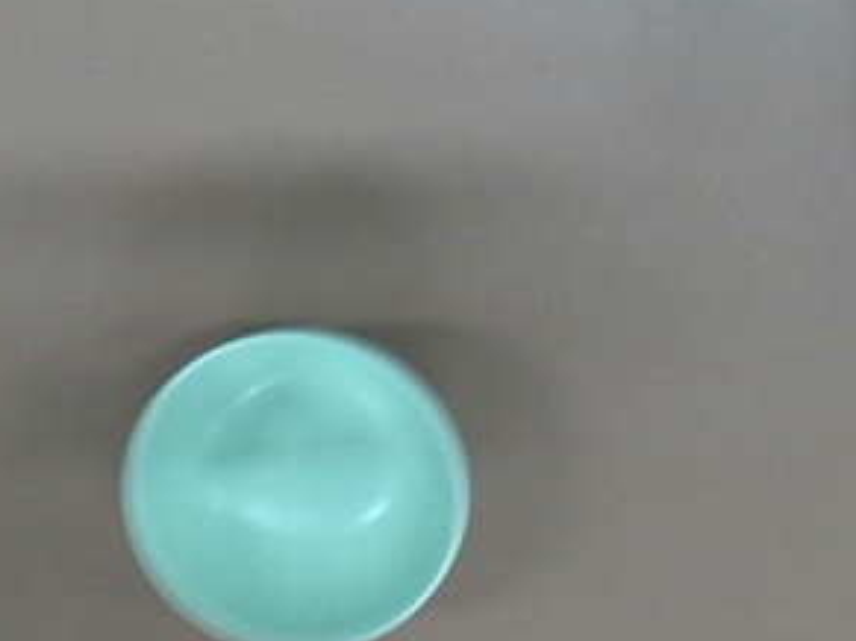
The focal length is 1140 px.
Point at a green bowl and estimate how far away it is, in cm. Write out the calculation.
Position in the image: (295, 471)
Edge pixels: (125, 492), (469, 492)
Span in pixels = 469 - 125 = 344 px
Physical span ~ 13.7 cm
Depth = focal length * physical span / span in pixels = 1140 * 13.7 / 344 = 45.4 cm
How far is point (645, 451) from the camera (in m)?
0.487
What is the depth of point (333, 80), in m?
0.466
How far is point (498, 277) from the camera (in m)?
0.478
